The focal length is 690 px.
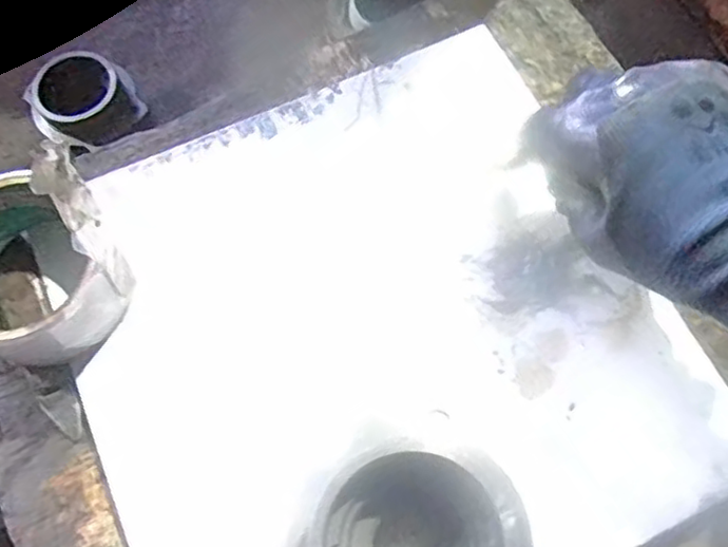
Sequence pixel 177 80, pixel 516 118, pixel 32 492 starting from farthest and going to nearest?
pixel 177 80 → pixel 516 118 → pixel 32 492

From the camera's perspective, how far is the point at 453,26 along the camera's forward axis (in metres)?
0.44

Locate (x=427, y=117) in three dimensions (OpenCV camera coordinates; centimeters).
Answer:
(3.8, -9.2, 41.1)

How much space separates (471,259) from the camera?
0.38 meters

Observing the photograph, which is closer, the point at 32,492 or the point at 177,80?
the point at 32,492

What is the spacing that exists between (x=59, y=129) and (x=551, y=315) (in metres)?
0.53

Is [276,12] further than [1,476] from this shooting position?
Yes

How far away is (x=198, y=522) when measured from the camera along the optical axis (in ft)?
1.08

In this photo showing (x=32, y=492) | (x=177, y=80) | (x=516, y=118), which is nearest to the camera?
(x=32, y=492)

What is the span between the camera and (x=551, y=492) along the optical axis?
0.33m

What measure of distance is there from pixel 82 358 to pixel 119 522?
8.4 centimetres

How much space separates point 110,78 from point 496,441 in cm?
54.0

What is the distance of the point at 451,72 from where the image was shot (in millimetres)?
417

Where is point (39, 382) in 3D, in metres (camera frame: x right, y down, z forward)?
(-0.166, 0.056, 0.355)

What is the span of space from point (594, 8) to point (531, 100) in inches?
17.49

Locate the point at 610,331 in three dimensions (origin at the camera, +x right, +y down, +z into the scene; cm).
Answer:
(13.0, 3.0, 36.5)

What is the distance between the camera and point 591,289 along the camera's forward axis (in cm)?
37.3

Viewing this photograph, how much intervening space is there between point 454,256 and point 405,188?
5.1cm

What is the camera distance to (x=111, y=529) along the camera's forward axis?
1.111 feet

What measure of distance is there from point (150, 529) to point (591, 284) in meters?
0.26

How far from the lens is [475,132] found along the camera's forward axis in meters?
0.41

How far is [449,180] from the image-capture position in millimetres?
399

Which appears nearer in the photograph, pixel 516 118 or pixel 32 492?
pixel 32 492
